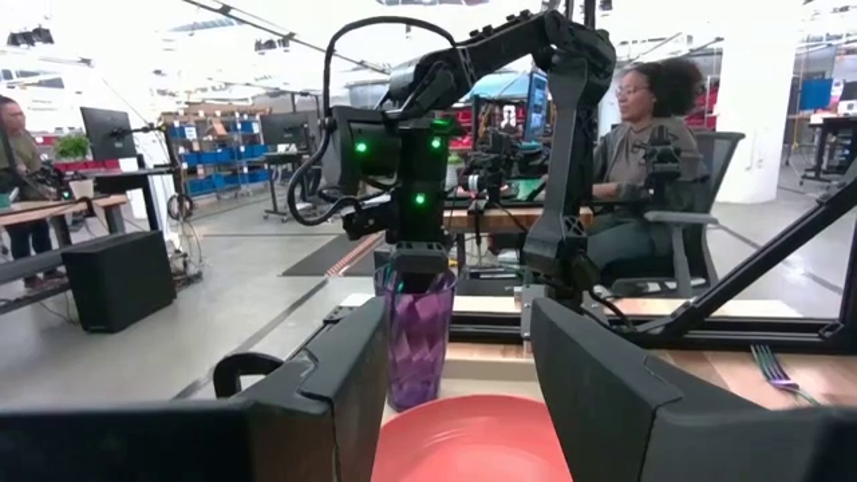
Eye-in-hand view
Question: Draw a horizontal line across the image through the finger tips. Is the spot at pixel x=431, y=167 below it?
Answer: No.

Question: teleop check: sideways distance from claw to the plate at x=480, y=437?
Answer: Estimate: 37mm right.

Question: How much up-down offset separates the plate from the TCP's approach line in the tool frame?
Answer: 272mm down.

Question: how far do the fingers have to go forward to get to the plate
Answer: 243mm along the approach axis.

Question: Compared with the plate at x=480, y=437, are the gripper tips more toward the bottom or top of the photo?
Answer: The gripper tips are nearer the top of the photo than the plate at x=480, y=437.

